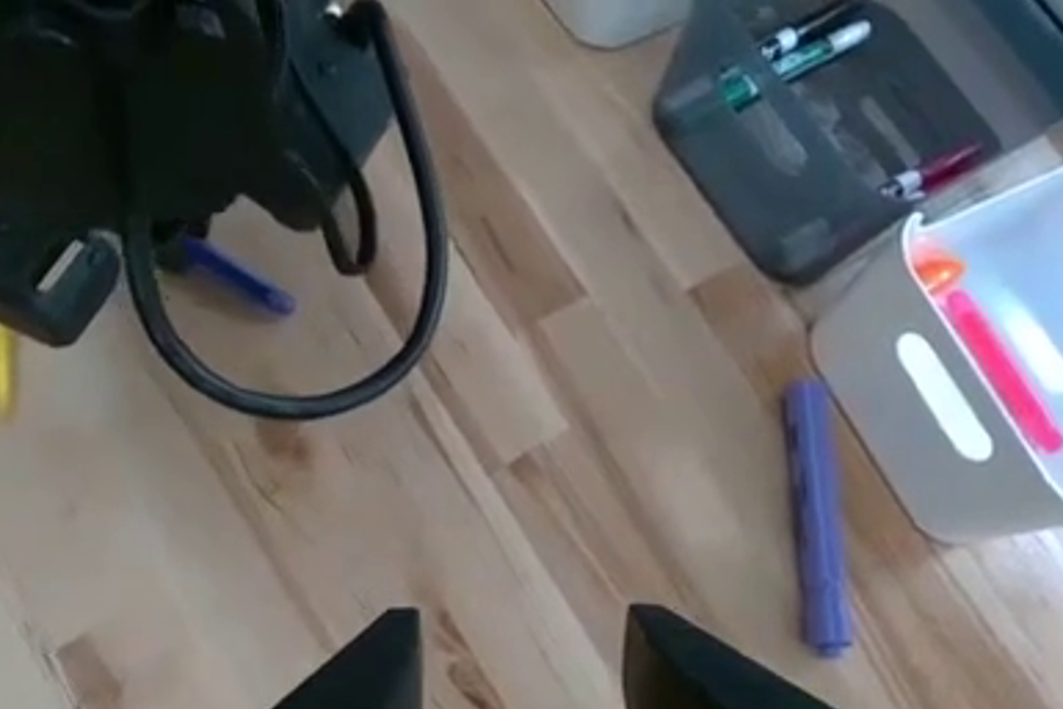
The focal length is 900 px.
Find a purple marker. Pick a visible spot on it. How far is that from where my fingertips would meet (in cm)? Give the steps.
Where the fingertips would meet: pixel (533, 639), depth ≈ 10.9 cm
Purple marker: pixel (821, 531), depth ≈ 38.1 cm
Forward = object depth - fingertip depth = 38.1 - 10.9 = 27.2 cm
Right of the fingertips ≈ 15.0 cm
Down from the fingertips ≈ 0.0 cm
Distance = √(forward² + right² + down²) = √(27.2² + 15.0² + 0.0²) = 31.1 cm
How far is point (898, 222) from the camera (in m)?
0.37
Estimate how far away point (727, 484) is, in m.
0.39
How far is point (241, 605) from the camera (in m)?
0.34
